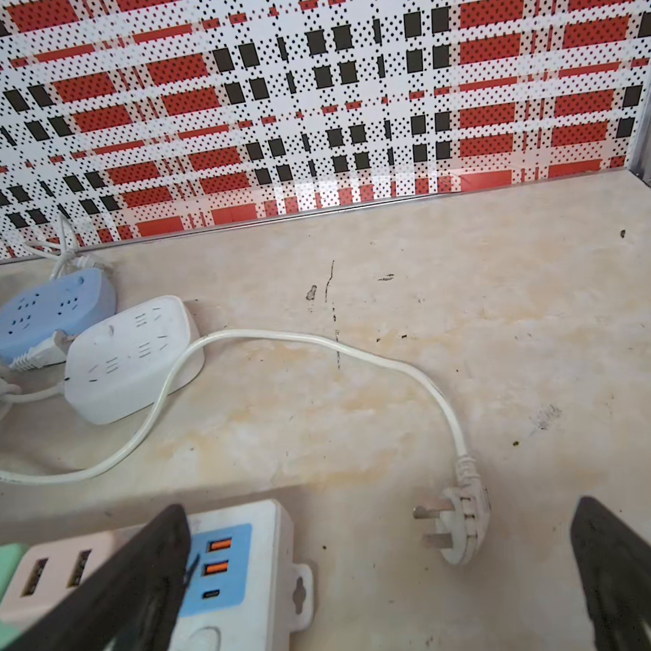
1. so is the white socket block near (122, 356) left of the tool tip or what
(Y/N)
Y
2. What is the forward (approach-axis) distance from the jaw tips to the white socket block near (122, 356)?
About 201 mm, forward only.
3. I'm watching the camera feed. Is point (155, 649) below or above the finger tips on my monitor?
Point (155, 649) appears below the finger tips in the 2D image.
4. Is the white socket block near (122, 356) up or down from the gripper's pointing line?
Shift down.
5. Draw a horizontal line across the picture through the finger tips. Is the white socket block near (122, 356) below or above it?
In the picture, the white socket block near (122, 356) is above the finger tips.
